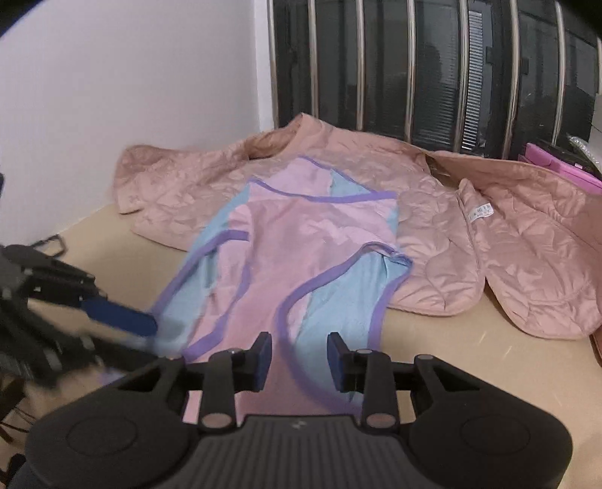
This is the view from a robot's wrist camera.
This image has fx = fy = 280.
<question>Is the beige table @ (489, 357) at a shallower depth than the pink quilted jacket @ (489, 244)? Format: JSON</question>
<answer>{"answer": true}</answer>
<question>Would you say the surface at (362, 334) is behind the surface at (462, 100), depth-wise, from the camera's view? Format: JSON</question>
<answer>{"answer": false}</answer>
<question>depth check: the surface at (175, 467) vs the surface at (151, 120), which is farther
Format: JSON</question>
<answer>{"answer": "surface at (151, 120)"}</answer>
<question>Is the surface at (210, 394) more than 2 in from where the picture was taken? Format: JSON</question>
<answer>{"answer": true}</answer>
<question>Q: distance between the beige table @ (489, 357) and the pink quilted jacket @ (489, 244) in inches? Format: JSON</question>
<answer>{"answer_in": 6.7}</answer>
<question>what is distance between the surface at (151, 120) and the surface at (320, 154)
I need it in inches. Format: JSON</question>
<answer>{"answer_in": 17.1}</answer>
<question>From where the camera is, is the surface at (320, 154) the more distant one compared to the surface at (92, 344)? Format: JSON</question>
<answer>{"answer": true}</answer>
